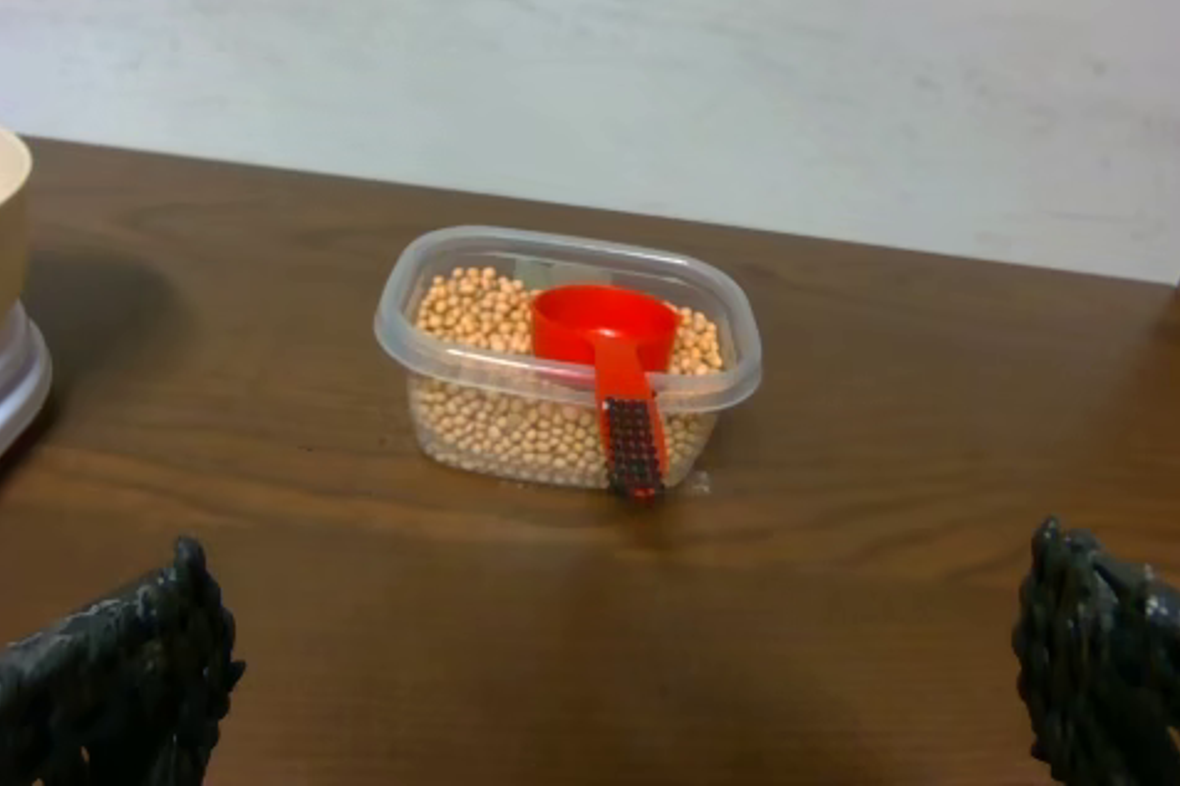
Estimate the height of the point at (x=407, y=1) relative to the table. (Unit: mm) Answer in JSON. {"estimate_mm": 132}
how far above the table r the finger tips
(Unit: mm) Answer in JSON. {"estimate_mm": 161}
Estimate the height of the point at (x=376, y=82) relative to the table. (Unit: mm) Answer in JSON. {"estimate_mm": 76}
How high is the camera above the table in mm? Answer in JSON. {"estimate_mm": 240}
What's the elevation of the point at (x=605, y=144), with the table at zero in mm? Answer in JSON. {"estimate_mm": 52}
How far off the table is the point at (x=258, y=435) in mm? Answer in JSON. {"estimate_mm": 0}
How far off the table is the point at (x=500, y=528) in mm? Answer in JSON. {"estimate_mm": 0}
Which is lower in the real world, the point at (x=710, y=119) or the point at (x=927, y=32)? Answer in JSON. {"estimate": "point at (x=710, y=119)"}
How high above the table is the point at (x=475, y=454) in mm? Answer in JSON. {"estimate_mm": 15}
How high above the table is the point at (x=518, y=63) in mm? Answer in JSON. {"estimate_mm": 102}
